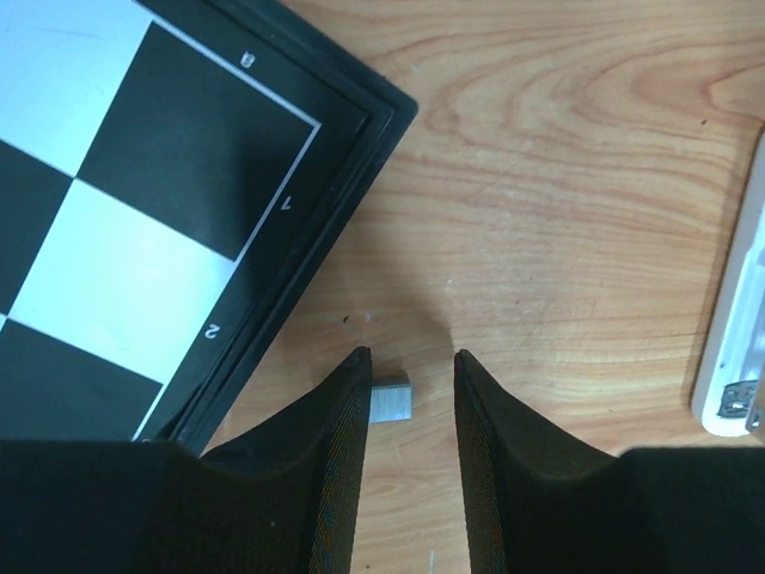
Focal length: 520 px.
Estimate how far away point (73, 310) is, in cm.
11.3
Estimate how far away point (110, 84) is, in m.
0.099
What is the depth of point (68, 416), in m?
0.122
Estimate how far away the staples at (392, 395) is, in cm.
15.2
